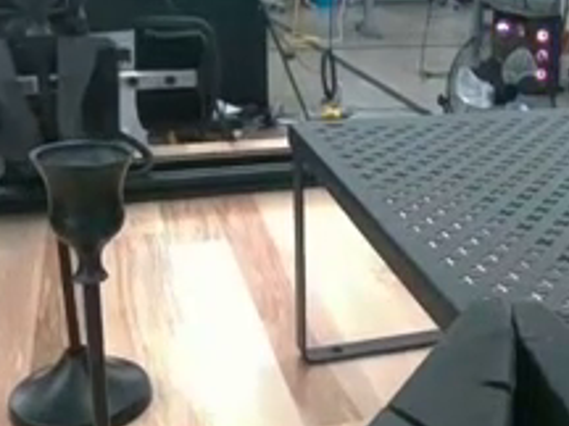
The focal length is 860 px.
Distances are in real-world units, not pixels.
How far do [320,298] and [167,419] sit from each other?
0.154 meters

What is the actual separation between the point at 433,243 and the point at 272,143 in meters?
0.598

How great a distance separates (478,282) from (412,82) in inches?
182.34

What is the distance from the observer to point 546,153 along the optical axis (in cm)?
38.5

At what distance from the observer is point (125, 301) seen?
0.576m

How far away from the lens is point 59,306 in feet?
1.873

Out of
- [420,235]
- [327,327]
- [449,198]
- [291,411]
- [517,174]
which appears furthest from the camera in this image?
[327,327]

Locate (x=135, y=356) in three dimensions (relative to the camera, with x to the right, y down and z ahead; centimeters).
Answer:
(-8.1, 8.1, 50.9)

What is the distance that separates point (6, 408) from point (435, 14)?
5352 millimetres

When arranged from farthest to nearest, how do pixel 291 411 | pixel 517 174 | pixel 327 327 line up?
pixel 327 327, pixel 291 411, pixel 517 174

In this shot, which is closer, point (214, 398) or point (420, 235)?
point (420, 235)

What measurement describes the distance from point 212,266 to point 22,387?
0.587ft

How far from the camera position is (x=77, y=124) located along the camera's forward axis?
469mm

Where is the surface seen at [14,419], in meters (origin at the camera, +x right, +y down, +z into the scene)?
(-0.129, 0.101, 0.451)

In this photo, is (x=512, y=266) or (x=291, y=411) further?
(x=291, y=411)

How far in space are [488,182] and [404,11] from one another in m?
5.337

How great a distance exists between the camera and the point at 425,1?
541.9cm

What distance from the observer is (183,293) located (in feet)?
1.907

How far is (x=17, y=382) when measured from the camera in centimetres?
48.6

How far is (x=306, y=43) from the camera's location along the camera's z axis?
546.4 cm

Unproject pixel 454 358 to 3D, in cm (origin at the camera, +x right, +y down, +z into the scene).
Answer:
(1.7, 1.5, 8.4)

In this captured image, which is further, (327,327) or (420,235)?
(327,327)

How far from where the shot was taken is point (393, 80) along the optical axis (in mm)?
4852
